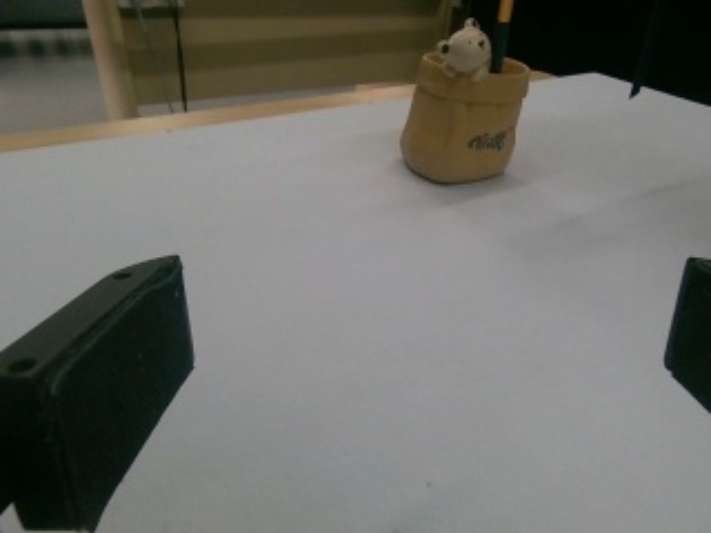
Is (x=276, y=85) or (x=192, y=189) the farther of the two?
(x=276, y=85)

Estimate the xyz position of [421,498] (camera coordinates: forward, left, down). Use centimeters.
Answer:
(15.5, -2.1, 7.5)

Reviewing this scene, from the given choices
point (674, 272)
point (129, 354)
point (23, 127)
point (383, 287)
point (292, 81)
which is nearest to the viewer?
point (129, 354)

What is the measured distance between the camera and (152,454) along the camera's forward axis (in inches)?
6.45

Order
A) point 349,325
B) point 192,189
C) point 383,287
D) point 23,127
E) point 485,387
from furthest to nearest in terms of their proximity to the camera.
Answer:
1. point 23,127
2. point 192,189
3. point 383,287
4. point 349,325
5. point 485,387

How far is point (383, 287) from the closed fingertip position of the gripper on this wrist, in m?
0.134

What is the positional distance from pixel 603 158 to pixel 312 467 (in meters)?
0.376

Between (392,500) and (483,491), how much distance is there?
0.101ft

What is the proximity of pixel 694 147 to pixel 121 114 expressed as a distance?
67.07 inches

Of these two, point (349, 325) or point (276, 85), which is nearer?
point (349, 325)

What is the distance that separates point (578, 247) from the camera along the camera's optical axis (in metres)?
0.287

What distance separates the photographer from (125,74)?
1.436m

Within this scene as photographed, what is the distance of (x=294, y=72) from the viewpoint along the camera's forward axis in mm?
1698

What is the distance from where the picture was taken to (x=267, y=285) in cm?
24.0

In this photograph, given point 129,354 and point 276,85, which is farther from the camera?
point 276,85

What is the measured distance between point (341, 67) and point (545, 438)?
5.901 ft

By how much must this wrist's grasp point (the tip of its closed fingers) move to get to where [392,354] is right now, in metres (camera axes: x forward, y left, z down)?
(0.096, -0.001, 0.036)

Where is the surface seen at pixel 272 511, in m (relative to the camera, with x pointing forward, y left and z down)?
(0.150, 0.026, 0.076)

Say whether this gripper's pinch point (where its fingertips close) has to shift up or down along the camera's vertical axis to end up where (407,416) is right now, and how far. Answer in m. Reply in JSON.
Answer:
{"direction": "down", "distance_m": 0.055}

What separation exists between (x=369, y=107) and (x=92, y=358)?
1.490 feet

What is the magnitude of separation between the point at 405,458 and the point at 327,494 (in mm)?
29

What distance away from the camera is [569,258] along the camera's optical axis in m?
0.276

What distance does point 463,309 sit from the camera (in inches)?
9.19

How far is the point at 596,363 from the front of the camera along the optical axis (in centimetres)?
20.8

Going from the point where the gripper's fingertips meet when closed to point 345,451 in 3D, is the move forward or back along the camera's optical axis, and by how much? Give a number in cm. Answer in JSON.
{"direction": "forward", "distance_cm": 5.7}

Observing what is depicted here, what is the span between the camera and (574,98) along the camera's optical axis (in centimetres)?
55.4

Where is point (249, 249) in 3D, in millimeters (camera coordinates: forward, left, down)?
(265, 57, -9)
